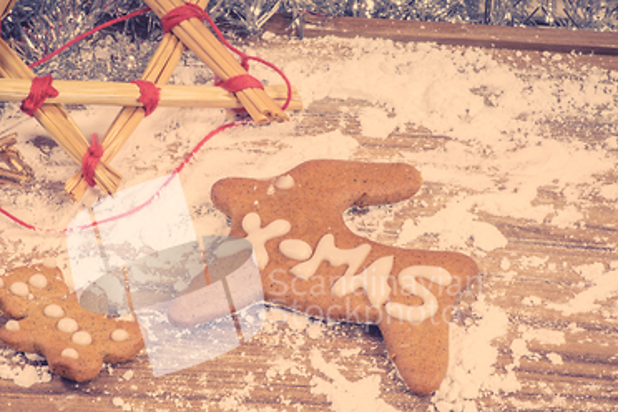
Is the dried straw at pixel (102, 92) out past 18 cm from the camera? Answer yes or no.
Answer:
Yes.
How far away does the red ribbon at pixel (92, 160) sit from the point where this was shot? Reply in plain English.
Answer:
The red ribbon at pixel (92, 160) is at a depth of 26.0 cm.
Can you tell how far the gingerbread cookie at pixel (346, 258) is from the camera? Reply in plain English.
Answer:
The distance from the camera to the gingerbread cookie at pixel (346, 258) comes out to 25.5 cm.
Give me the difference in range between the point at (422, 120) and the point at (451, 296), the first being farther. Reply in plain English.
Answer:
The point at (422, 120) sits deeper in the scene than the point at (451, 296), by 4.8 cm.
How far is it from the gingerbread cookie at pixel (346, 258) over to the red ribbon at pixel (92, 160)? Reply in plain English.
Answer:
From the gingerbread cookie at pixel (346, 258) to the red ribbon at pixel (92, 160) it is 8.8 cm.
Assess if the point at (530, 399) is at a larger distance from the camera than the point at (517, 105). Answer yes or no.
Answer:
No.
